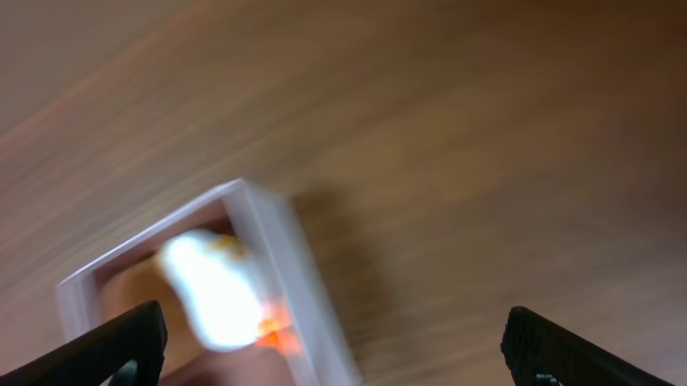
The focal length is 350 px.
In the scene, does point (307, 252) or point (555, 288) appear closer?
point (555, 288)

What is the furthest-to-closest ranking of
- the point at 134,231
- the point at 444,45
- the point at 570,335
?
the point at 134,231 > the point at 444,45 > the point at 570,335

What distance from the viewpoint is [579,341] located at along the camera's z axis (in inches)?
2.87

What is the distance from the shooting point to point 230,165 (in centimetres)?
39.9

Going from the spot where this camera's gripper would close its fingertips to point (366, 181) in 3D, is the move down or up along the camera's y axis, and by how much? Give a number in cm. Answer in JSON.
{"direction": "up", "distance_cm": 4.5}

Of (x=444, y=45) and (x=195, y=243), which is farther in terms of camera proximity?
(x=444, y=45)

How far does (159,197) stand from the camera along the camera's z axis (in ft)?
1.375

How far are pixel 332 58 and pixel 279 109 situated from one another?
82mm

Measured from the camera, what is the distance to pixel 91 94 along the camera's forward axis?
49.2 cm

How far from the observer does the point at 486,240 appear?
0.305 meters

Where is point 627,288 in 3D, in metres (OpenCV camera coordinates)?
(0.224, 0.076, 0.268)

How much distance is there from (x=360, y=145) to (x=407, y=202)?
0.252 feet

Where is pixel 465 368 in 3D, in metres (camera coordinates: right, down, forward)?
(0.104, 0.148, 0.289)

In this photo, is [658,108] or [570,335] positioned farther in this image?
[658,108]

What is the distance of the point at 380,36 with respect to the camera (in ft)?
1.236

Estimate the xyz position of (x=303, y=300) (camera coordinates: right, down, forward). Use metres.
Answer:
(-0.031, 0.091, 0.290)

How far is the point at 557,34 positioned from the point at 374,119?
7.37 inches

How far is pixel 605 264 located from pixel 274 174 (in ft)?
1.025

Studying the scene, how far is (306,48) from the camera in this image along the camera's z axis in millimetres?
402

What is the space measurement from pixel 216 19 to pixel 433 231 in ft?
1.257

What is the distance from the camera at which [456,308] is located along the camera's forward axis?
0.986 ft

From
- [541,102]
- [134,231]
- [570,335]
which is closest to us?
[570,335]

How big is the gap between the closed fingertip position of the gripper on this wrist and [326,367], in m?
0.220

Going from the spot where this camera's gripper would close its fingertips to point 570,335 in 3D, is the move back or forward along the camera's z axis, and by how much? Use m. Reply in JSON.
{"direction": "back", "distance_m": 0.019}

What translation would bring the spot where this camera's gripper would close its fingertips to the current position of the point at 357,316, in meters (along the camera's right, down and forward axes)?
(0.017, 0.082, 0.228)

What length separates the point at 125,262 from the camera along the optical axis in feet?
1.071

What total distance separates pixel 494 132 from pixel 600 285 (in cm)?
15.3
